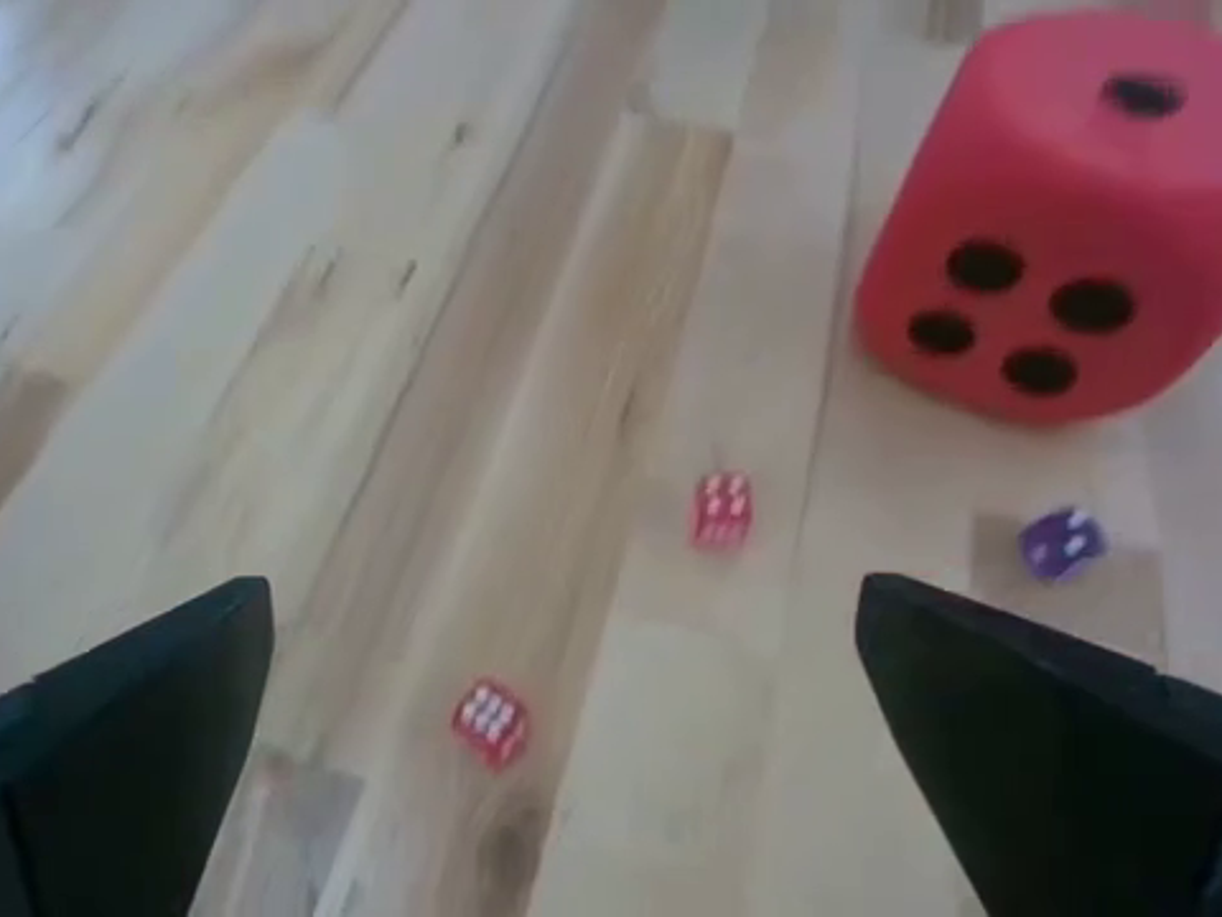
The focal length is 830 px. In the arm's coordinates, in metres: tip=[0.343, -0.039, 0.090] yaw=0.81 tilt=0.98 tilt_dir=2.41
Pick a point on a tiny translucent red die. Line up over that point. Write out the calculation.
Tiny translucent red die: at (487, 722)
Going straight down, the gripper lands at: (566, 802)
Gap right in the picture ≈ -0.017 m
Gap up in the picture ≈ 0.015 m
Picture right, in the arm's axes = (cos(yaw), sin(yaw)) = (cos(0.81), sin(0.81)) = (0.689, 0.724)
Picture up, in the arm's axes = (-sin(yaw), cos(yaw)) = (-0.724, 0.689)
Move = gap right × picture right + gap up × picture up = -0.017 × (0.689, 0.724) + 0.015 × (-0.724, 0.689) = (-0.023, -0.002) m
New position = tip + move = (0.343, -0.039) + (-0.023, -0.002) = (0.320, -0.041) m
Length of the move = √((-0.023)² + (-0.002)²) = 0.023 m
Lined up before the move (within 0.02 m)? 0.023 ≥ 0.02, so no
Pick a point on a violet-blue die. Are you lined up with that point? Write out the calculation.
Violet-blue die: at (1065, 543)
Going straight down, the gripper lands at: (566, 802)
Gap right in the picture ≈ 0.129 m
Gap up in the picture ≈ 0.058 m
Picture right, in the arm's axes = (cos(yaw), sin(yaw)) = (cos(0.81), sin(0.81)) = (0.689, 0.724)
Picture up, in the arm's axes = (-sin(yaw), cos(yaw)) = (-0.724, 0.689)
Move = gap right × picture right + gap up × picture up = 0.129 × (0.689, 0.724) + 0.058 × (-0.724, 0.689) = (0.047, 0.133) m
New position = tip + move = (0.343, -0.039) + (0.047, 0.133) = (0.390, 0.094) m
Length of the move = √(0.047² + 0.133²) = 0.141 m
Lined up (within 0.02 m)? 0.141 ≥ 0.02, so no
